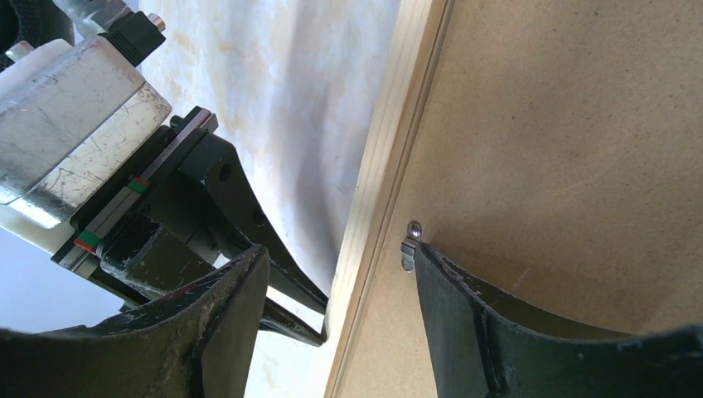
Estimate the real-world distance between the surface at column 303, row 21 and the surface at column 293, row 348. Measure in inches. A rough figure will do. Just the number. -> 9
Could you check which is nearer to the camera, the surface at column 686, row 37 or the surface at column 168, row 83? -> surface at column 686, row 37
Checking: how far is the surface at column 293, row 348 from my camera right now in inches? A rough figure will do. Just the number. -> 11
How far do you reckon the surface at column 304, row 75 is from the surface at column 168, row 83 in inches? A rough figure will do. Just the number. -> 10
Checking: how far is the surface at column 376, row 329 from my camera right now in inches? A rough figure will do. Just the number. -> 7
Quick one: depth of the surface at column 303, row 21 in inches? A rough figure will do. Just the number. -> 8
